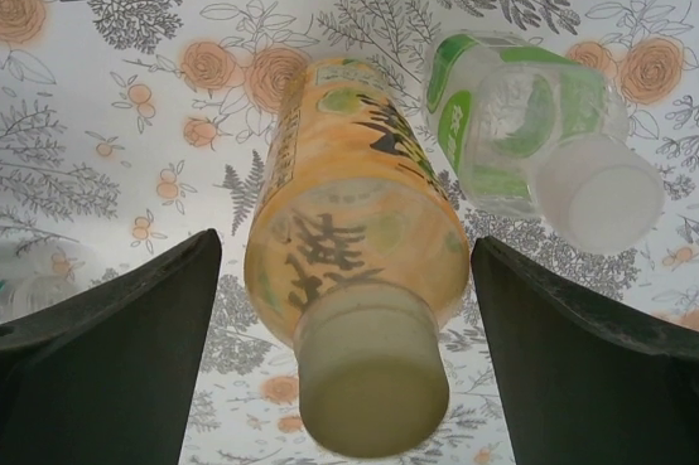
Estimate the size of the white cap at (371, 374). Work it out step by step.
True span ≈ 3.5 cm
Opposite edges: (363, 282), (379, 456)
Span in pixels = √((379 - 363)² + (456 - 282)²) = 175 px
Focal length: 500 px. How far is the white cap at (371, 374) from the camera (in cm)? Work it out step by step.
Depth = focal length × true span / span in pixels = 500 × 3.5 / 175 = 10.0 cm
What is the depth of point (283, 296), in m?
0.121
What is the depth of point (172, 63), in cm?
27.3
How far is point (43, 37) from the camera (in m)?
0.263
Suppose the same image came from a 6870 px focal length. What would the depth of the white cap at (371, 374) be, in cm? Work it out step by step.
Depth = focal length × true span / span in pixels = 6870 × 3.5 / 175 = 137.4 cm
